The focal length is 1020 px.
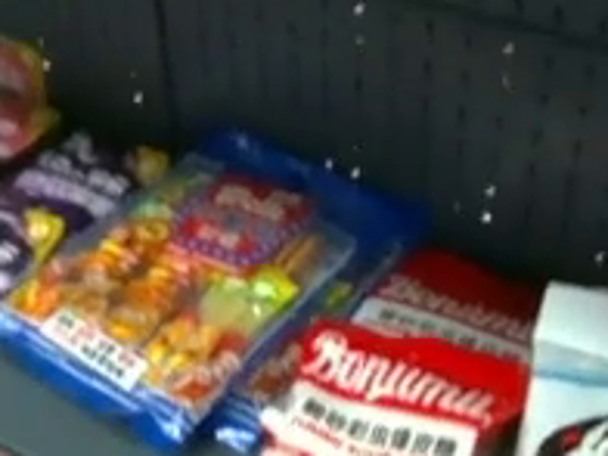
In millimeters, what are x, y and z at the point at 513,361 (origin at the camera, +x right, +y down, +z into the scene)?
(115, 74, 550)

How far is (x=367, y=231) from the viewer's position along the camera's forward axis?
0.662m

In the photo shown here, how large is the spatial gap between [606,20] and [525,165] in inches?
4.23

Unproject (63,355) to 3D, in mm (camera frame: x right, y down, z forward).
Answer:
(-137, 74, 573)

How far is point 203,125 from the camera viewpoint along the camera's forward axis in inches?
30.13

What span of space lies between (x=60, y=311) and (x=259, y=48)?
0.227 meters

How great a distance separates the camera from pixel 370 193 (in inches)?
26.81

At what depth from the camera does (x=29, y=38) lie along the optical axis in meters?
0.822

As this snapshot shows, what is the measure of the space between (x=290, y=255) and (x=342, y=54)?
13.4cm

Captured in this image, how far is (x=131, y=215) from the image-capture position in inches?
26.16

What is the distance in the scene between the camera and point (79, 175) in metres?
0.742

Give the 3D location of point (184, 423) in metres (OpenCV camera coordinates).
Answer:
(-0.064, 0.106, 0.537)

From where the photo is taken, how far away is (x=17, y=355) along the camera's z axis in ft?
1.954

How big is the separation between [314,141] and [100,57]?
19.0 cm

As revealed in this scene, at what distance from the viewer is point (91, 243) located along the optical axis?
0.646m

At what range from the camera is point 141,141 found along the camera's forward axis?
81.3 centimetres
